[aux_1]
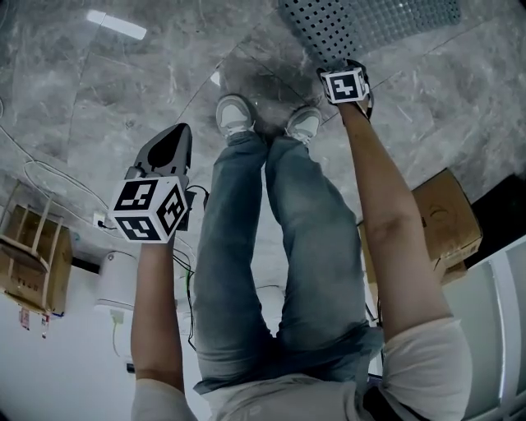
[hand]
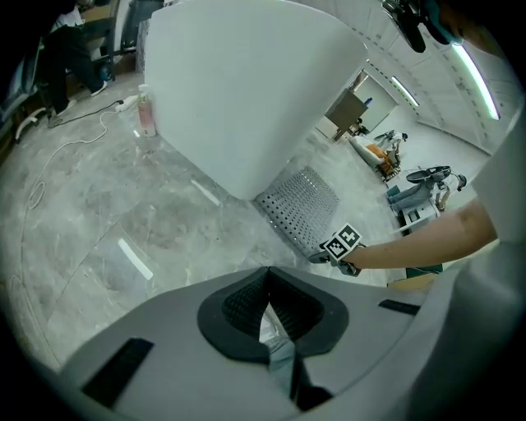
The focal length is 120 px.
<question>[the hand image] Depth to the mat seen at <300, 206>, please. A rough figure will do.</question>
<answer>63cm</answer>
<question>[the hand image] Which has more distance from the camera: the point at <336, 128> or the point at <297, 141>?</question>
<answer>the point at <336, 128></answer>
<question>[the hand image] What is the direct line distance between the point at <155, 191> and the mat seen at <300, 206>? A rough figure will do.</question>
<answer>65cm</answer>
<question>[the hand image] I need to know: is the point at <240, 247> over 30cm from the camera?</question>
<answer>yes</answer>
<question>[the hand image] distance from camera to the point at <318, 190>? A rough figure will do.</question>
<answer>78cm</answer>
